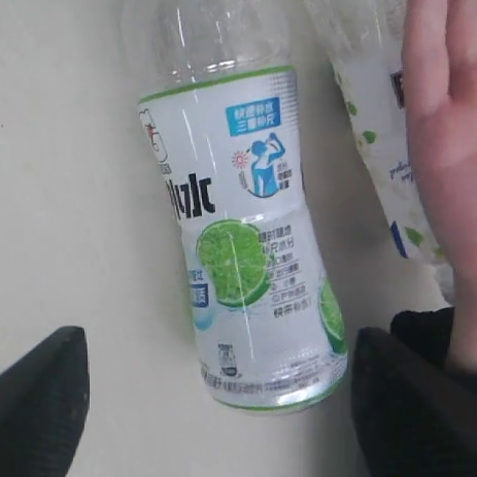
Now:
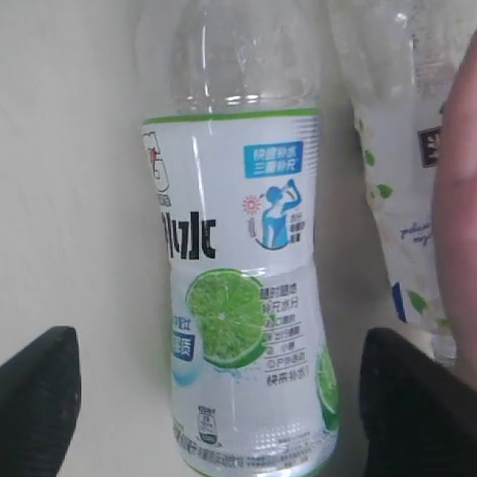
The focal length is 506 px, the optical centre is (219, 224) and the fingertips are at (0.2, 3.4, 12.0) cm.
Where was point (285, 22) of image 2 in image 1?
out of view
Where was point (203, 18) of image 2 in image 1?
[176, 0]
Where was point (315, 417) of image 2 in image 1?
[322, 343]
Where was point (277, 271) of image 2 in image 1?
[271, 216]
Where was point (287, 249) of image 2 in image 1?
[278, 196]
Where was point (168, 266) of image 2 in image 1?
[179, 232]
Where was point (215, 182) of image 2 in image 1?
[205, 144]
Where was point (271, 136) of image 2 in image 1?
[249, 96]
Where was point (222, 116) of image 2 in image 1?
[204, 84]
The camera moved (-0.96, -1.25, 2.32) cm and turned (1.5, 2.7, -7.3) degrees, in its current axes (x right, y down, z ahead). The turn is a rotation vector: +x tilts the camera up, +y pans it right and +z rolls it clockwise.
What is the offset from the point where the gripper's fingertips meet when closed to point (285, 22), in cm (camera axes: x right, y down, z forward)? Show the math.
In image 1: out of view, so can't triangulate
Depth: about 18.0 cm
Right of the camera = (x - centre x) * depth / focal length = (285 - 219) * 18.0 / 506 = 2.3 cm
Down from the camera = (y - centre y) * depth / focal length = (22 - 224) * 18.0 / 506 = -7.2 cm
From the fingertips = (right, down, depth) - fingertips = (2.3, -7.2, 18.0) - (0.2, 3.4, 12.0) = (2.1, -10.6, 6.0) cm
Between the fingers? no
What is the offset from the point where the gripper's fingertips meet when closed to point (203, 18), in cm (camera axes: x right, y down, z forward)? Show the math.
In image 1: (176, 0)
Lens distortion: small
Corrected for the turn = (176, 0) rotated by (-1.5, -2.7, 7.3) degrees = (180, 10)
Shift in x = 180 - 203 = -23 px
Pixels from centre = 180 - 219 = -39 px
Depth = (focal length * move right - pixels from centre * move ahead) / shift = (506 * (-0.96) - (-39) * 2.32) / (-23) = (-485.76 - (-90.48)) / (-23) = -395.28 / (-23) = 17.2 cm
Right of the camera = (x - centre x) * depth / focal length = (203 - 219) * 17.2 / 506 = -0.5 cm
Down from the camera = (y - centre y) * depth / focal length = (18 - 224) * 17.2 / 506 = -7.0 cm
From the fingertips = (right, down, depth) - fingertips = (-0.5, -7.0, 17.2) - (0.2, 3.4, 12.0) = (-0.7, -10.4, 5.2) cm
Between the fingers? no
